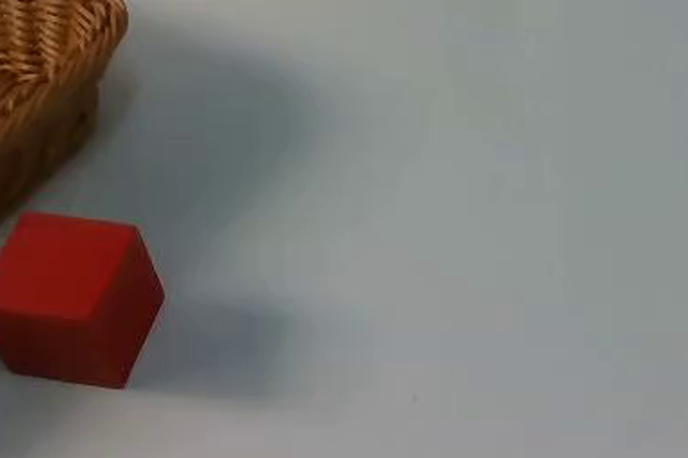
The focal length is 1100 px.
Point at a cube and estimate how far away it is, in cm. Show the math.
Pixel: (69, 295)
Endpoints: (56, 379), (80, 218)
Apparent size = √((80 - 56)² + (379 - 218)²) = 163 px
Actual size ≈ 6.6 cm
Distance = focal length · actual size / apparent size = 1100 · 6.6 / 163 = 44.5 cm
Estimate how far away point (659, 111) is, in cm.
54.1
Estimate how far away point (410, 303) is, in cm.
47.4
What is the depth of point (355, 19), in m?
0.598
